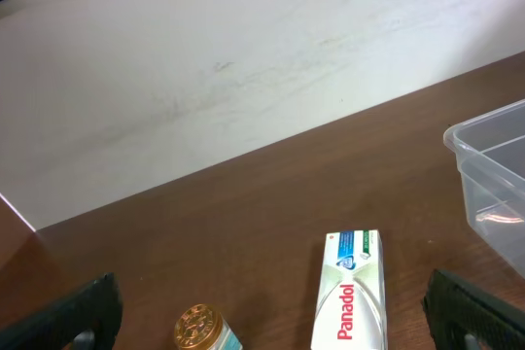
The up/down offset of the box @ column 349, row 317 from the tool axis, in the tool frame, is 126 millimeters down.
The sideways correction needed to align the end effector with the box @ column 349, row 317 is 56 millimeters to the right.
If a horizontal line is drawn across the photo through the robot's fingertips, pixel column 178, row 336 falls below it.
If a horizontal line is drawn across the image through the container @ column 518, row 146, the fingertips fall below it.
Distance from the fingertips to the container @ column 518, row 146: 293 millimeters.
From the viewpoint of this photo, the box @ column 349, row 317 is 235 millimeters away.
